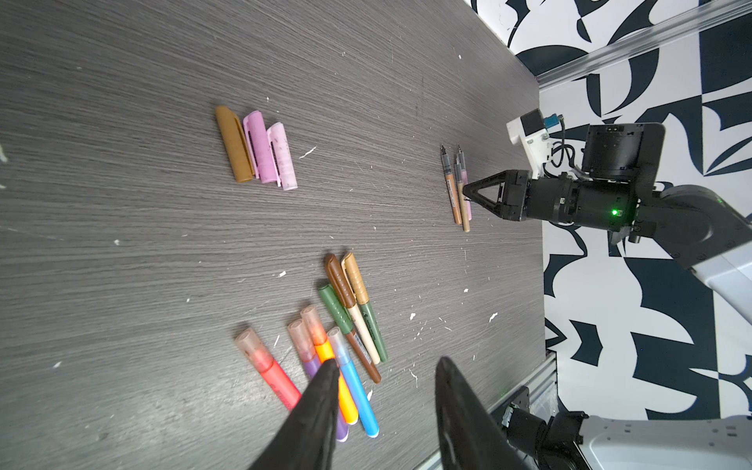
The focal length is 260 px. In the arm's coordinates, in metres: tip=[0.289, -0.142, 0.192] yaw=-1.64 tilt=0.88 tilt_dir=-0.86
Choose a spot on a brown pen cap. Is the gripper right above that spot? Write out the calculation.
Brown pen cap: pixel (335, 273)
Where the gripper would land: (246, 303)
Offset right in the image ≈ 0.081 m
Offset up in the image ≈ 0.022 m
Image right, in the arm's axes = (cos(yaw), sin(yaw)) = (cos(-1.64), sin(-1.64)) = (-0.069, -0.998)
Image up, in the arm's axes = (-sin(yaw), cos(yaw)) = (0.998, -0.069)
Move = offset right × image right + offset up × image up = 0.081 × (-0.069, -0.998) + 0.022 × (0.998, -0.069) = (0.016, -0.082) m
Target = tip + move = (0.289, -0.142) + (0.016, -0.082) = (0.305, -0.224) m
Distance to move = √(0.016² + (-0.082)²) = 0.084 m
Lined up (within 0.02 m)? 0.084 ≥ 0.02, so no
